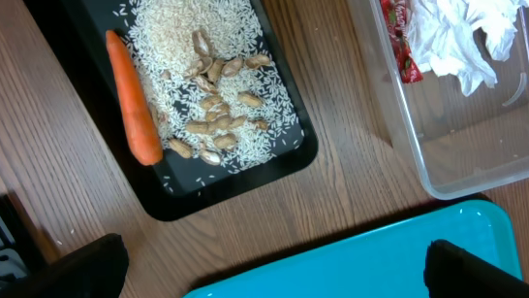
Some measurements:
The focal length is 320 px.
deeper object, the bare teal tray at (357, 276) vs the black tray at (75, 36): bare teal tray
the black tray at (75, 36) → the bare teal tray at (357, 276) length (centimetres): 40.5
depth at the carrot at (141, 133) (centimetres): 30.8
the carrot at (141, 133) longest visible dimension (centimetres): 13.5
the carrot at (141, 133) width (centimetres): 2.2
